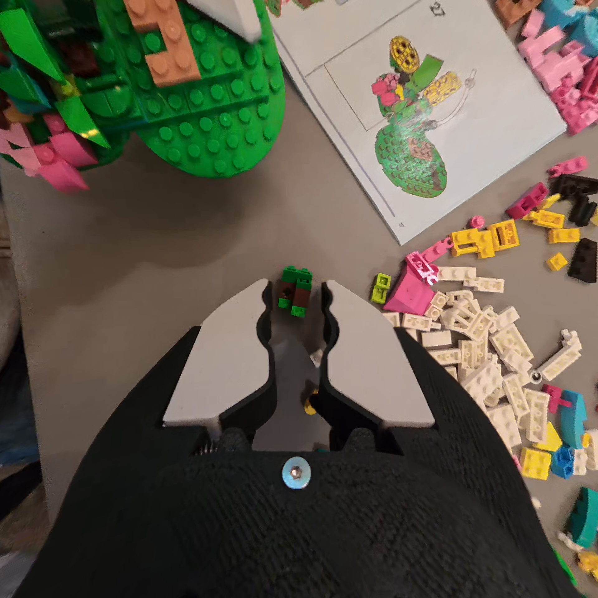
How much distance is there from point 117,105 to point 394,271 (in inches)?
5.74

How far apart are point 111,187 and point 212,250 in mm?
67

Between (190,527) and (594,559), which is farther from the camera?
(594,559)

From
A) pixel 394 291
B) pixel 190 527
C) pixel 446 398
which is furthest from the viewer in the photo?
pixel 394 291

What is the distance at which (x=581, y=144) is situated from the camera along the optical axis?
0.156 meters

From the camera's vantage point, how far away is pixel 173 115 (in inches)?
3.77

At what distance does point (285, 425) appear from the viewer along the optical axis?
15.0cm

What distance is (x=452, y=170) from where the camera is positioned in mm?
152

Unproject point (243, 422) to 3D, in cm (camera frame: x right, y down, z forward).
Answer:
(-1.5, 3.4, 6.8)

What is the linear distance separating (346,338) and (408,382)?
2.4cm

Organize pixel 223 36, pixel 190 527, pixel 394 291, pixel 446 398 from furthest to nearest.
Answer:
pixel 394 291 → pixel 223 36 → pixel 446 398 → pixel 190 527

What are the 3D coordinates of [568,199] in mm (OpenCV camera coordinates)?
(167, -62, 156)

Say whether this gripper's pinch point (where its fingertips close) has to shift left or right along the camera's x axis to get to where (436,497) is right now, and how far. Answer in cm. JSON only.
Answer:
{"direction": "right", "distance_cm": 2.6}

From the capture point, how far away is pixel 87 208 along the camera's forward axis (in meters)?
0.144

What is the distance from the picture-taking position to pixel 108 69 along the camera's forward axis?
0.086 m

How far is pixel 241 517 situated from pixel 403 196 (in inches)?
6.45

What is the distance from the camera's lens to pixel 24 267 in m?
0.142

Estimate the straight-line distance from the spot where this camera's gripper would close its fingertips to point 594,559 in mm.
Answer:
249

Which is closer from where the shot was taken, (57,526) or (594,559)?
(57,526)

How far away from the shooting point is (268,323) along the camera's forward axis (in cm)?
10.4

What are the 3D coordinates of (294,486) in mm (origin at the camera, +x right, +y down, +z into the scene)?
(-1, 40, 54)

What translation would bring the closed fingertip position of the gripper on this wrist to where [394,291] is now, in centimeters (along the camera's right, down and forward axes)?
(5.6, 0.4, 0.1)

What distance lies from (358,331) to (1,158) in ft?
0.705

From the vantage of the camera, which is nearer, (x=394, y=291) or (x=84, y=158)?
(x=84, y=158)

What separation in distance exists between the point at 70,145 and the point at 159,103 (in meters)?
0.035

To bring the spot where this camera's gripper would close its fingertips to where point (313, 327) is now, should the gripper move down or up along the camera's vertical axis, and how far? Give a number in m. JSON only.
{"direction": "down", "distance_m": 0.025}

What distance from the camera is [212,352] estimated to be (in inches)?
3.26
